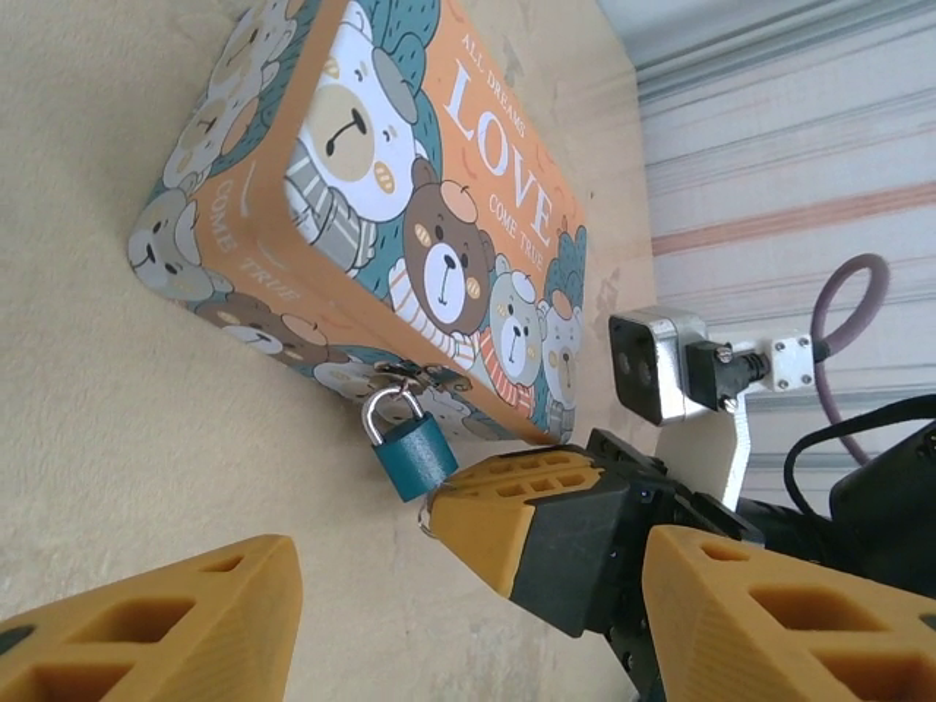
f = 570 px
<question>Which way is the hasp at (x=417, y=375) from the gripper, left or right?</question>
<answer>left</answer>
<question>Sideways, where's the love tin at (x=439, y=176) compared to the fingertips in cm?</question>
<answer>left 0.9 cm</answer>
<question>I want to know how far the love tin at (x=439, y=176) is from the camera. Answer in cm.</question>
<answer>18.3 cm</answer>
<question>Robot, how far forward along the approach axis is the hasp at (x=417, y=375) from your fingertips in cm?</question>
<answer>10.3 cm</answer>
